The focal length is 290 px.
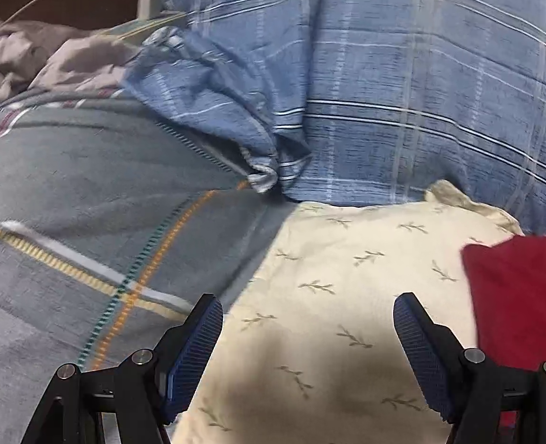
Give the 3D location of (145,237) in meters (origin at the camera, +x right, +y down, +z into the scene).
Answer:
(-0.093, 0.012, 0.199)

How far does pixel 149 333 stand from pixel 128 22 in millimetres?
370

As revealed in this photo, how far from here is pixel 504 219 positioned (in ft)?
0.80

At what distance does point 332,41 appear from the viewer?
0.26 m

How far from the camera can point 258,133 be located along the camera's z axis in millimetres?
277

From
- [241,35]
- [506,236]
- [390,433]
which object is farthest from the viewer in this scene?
[241,35]

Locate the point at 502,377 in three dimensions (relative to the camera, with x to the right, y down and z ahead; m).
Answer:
(0.061, 0.044, 0.052)

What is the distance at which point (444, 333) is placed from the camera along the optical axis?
0.08 m

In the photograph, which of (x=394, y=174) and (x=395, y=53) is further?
(x=394, y=174)

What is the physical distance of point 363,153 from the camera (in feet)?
0.96

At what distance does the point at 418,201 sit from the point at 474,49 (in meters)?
0.18

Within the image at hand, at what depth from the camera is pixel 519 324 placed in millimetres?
144

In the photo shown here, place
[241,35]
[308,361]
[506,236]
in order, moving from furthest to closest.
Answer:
[241,35], [506,236], [308,361]

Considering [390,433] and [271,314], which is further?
[271,314]

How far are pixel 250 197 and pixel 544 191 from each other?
0.33 m

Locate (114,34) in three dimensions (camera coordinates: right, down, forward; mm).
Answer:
(-193, -213, 250)

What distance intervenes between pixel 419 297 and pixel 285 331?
10.4cm

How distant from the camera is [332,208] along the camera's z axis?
29.6 centimetres

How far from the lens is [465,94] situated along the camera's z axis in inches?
8.85

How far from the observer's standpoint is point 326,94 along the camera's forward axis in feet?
0.93

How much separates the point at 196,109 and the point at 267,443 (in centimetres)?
26.2

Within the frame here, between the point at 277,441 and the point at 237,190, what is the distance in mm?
218
